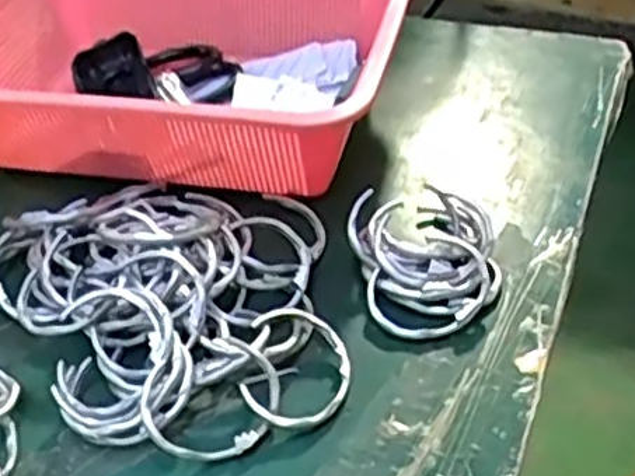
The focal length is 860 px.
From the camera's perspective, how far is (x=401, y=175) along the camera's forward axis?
1.878 ft

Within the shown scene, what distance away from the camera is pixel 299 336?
45.7 cm

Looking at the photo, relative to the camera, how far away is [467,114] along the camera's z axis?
2.028ft

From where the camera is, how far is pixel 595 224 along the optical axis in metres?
1.626

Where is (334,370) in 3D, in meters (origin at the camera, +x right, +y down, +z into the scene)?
(0.009, 0.069, 0.443)

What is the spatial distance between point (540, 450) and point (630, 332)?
30.8 cm

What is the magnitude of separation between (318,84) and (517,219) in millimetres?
170

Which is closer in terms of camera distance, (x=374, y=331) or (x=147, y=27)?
(x=374, y=331)

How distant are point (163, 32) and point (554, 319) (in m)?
0.385

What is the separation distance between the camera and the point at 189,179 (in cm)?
55.5

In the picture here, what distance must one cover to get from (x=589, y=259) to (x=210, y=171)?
1.171 m

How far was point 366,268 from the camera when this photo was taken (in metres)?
0.486

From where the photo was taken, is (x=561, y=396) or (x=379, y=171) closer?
(x=379, y=171)

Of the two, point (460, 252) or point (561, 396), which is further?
point (561, 396)

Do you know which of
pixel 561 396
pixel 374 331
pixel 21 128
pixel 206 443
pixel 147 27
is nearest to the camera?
pixel 206 443

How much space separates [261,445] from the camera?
40.9 centimetres

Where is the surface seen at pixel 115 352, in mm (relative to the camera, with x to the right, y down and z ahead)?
(-109, 62, 459)

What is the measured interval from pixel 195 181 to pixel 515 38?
29.3cm

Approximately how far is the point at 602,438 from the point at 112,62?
0.988 metres

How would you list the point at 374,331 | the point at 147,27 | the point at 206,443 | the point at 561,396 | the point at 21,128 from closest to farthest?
1. the point at 206,443
2. the point at 374,331
3. the point at 21,128
4. the point at 147,27
5. the point at 561,396

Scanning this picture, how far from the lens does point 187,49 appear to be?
26.19 inches

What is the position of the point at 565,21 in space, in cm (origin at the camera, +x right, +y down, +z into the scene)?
(61.7, -53.6, 221.5)

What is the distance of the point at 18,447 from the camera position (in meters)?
0.415
